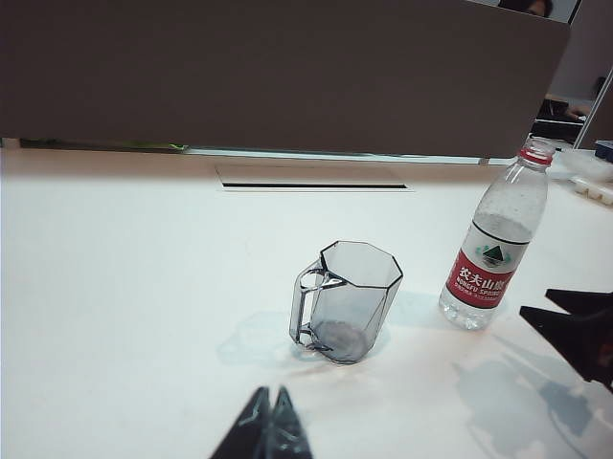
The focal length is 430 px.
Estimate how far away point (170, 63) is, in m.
0.735
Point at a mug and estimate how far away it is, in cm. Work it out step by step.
Pixel: (356, 270)
Edges: (318, 350), (365, 243)
Apparent size = sqrt((365 - 318)^2 + (350 - 243)^2) = 117 px
Physical size ≈ 11.9 cm
Depth = focal length * physical size / apparent size = 430 * 11.9 / 117 = 43.7 cm
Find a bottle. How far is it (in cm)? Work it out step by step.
Pixel: (511, 206)
Edges: (454, 323), (544, 142)
Apparent size = sqrt((544 - 454)^2 + (323 - 142)^2) = 202 px
Physical size ≈ 22.8 cm
Depth = focal length * physical size / apparent size = 430 * 22.8 / 202 = 48.5 cm
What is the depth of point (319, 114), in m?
0.873
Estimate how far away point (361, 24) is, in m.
0.797
